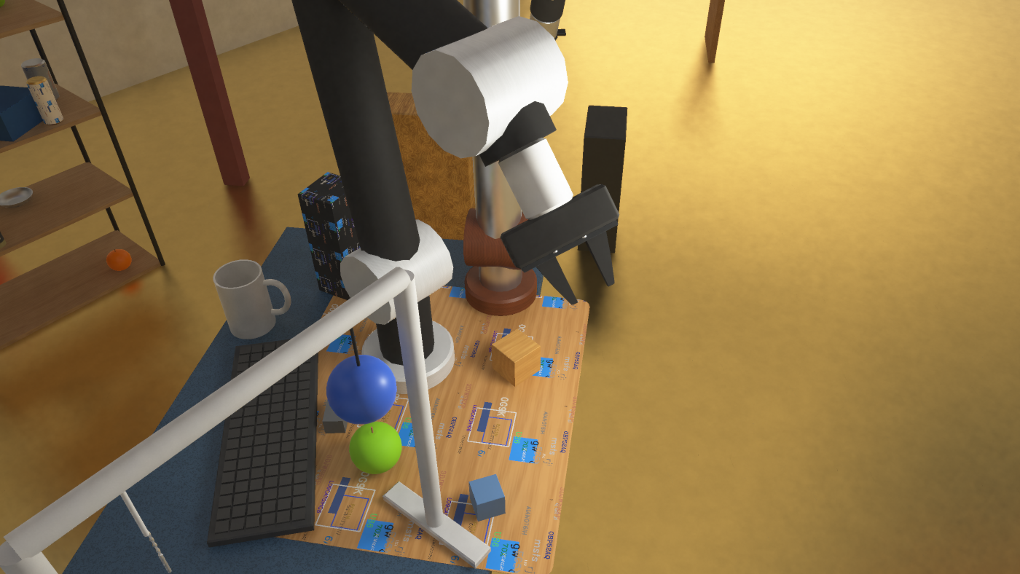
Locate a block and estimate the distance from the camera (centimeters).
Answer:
(487, 497), 94.9 centimeters

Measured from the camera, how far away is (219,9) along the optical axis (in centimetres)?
404.1

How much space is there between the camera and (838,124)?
3429 mm

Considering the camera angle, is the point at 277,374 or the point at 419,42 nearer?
the point at 277,374

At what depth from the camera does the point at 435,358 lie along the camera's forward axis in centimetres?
114.7

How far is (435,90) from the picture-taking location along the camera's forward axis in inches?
29.01

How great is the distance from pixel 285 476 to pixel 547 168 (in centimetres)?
56.1

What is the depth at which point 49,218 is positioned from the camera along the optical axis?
2368mm

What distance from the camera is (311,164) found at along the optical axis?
3205 millimetres

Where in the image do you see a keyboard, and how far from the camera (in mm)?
(267,457), 1028 mm

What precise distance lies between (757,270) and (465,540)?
1948 mm

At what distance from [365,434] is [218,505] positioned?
0.208 m

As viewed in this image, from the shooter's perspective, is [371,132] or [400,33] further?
[371,132]

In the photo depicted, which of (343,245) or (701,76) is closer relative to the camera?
(343,245)

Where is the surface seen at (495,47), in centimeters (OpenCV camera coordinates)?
(-1.4, -23.0, 71.9)

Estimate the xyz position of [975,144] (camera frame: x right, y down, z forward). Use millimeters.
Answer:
(2031, -622, 3269)

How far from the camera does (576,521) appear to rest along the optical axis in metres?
1.851

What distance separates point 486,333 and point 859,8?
4360 millimetres

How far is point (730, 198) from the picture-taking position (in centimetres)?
296.3
